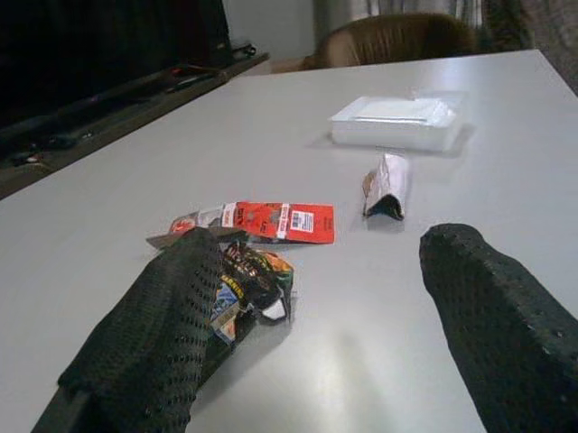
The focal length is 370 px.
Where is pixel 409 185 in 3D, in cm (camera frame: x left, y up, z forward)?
(-11.1, 3.3, 34.1)

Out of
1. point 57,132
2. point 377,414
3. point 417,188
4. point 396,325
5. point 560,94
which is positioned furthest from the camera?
point 57,132

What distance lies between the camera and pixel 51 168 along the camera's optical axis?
900 millimetres

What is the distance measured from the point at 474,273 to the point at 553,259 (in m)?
0.210

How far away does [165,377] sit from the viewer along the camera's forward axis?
0.064 metres

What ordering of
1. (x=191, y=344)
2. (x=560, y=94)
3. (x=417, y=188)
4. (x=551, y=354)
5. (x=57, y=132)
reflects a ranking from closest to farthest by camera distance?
(x=551, y=354) < (x=191, y=344) < (x=417, y=188) < (x=560, y=94) < (x=57, y=132)

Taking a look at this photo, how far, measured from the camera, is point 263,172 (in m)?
0.419

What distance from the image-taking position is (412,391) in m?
0.178

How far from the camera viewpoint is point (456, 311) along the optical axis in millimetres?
83

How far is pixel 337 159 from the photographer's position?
41.6 centimetres

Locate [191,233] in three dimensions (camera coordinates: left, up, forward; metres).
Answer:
(0.026, -0.003, 0.095)

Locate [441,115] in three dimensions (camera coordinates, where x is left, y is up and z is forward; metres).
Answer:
(-0.162, 0.113, 0.391)

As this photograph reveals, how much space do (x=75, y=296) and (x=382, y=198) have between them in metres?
0.256

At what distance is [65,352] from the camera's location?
23.8cm

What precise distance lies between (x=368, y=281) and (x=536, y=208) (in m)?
0.154

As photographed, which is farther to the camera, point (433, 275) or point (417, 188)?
point (417, 188)

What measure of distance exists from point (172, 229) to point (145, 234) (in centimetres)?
3.4

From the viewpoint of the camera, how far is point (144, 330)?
0.201 ft

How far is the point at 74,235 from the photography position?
0.370 meters

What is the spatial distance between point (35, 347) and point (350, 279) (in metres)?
0.218

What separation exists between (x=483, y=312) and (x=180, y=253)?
6.5cm

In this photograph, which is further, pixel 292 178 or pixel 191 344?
pixel 292 178

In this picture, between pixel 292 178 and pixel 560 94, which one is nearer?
pixel 292 178
